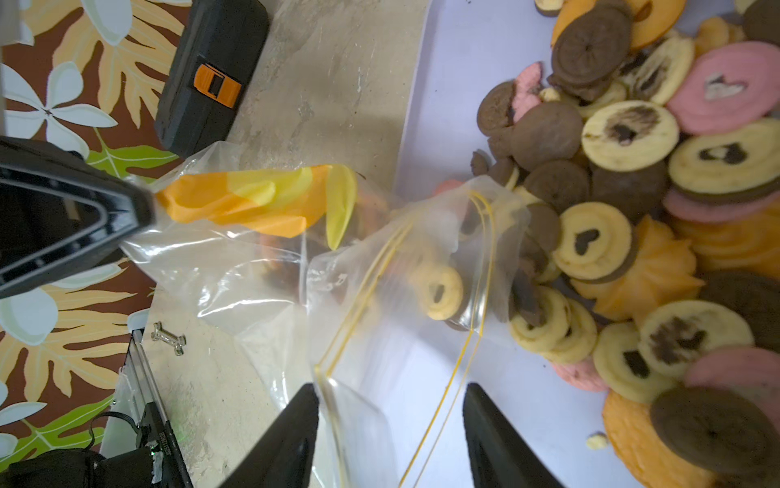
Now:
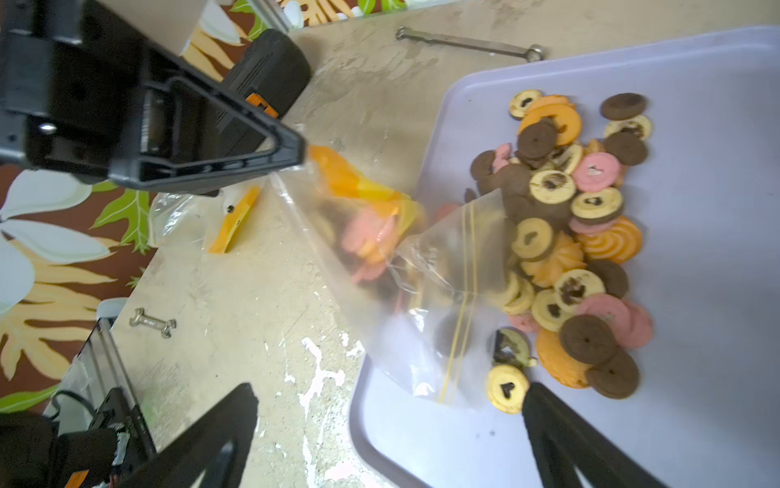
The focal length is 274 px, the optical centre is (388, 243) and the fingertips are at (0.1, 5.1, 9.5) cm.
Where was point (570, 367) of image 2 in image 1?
[674, 469]
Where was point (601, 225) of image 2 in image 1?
[743, 205]
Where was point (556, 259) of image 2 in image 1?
[640, 276]
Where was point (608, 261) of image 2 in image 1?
[755, 273]
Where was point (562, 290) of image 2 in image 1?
[655, 338]
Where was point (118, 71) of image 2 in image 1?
out of view
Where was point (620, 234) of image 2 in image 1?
out of view
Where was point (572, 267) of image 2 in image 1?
[676, 292]
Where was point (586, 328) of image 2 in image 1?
[712, 415]
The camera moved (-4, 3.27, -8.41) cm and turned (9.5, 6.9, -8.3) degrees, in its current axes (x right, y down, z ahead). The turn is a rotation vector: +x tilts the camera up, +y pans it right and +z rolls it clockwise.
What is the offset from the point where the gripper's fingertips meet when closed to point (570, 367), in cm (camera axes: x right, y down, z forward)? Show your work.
Same point in image 1: (674, 469)
Lens distortion: small
Without the rotation = (674, 469) rotated by (-9.5, -6.9, 8.3) degrees = (615, 567)
Parallax in y = 567 - 367 = 200 px
Pixels from centre = 567 - 243 = 324 px
Depth = (focal length · move down - pixels from centre · move ahead) / parallax = (274 · 3.27 - 324 · (-8.41)) / 200 = (895.98 - (-2724.84)) / 200 = 3620.82 / 200 = 18.1 cm
Right of the camera ≈ 12.1 cm
Down from the camera ≈ 7.7 cm
From the fingertips = (right, down, depth) - fingertips = (12.1, 7.7, 18.1) - (0.1, 5.1, 9.5) = (12.0, 2.6, 8.6) cm
Between the fingers? no
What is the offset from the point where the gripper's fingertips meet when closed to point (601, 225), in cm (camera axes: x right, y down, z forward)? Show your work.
Same point in image 1: (743, 205)
Lens distortion: small
Without the rotation = (743, 205) rotated by (-9.5, -6.9, 8.3) degrees = (666, 295)
Parallax in y = 295 - 225 = 70 px
Pixels from centre = 295 - 243 = 52 px
Depth = (focal length · move down - pixels from centre · move ahead) / parallax = (274 · 3.27 - 52 · (-8.41)) / 70 = (895.98 - (-437.32)) / 70 = 1333.3 / 70 = 19.0 cm
Right of the camera ≈ 14.8 cm
Down from the camera ≈ -1.1 cm
From the fingertips = (right, down, depth) - fingertips = (14.8, -1.1, 19.0) - (0.1, 5.1, 9.5) = (14.7, -6.2, 9.5) cm
Between the fingers? no
